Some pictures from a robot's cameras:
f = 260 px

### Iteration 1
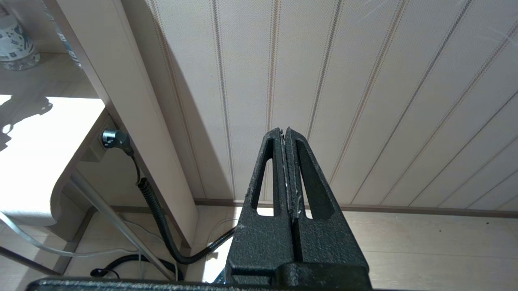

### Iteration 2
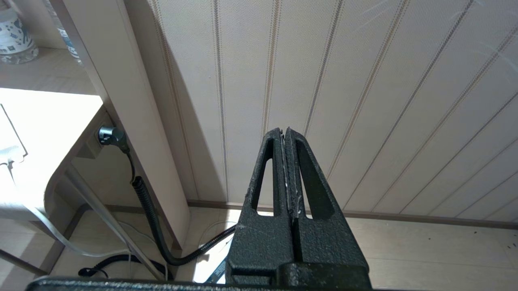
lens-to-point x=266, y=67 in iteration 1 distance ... 0.609m
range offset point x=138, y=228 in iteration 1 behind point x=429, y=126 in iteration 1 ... 0.398m
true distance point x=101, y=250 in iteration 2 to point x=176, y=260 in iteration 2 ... 0.330m
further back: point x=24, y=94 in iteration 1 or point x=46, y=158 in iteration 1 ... point x=24, y=94 in iteration 1
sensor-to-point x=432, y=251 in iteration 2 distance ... 1.041m
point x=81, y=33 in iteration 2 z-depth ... 0.365m
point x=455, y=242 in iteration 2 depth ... 1.062m
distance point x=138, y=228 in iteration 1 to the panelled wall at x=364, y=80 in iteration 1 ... 1.033m
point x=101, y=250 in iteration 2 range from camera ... 1.012m
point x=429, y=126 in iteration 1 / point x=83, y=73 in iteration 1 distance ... 0.839m
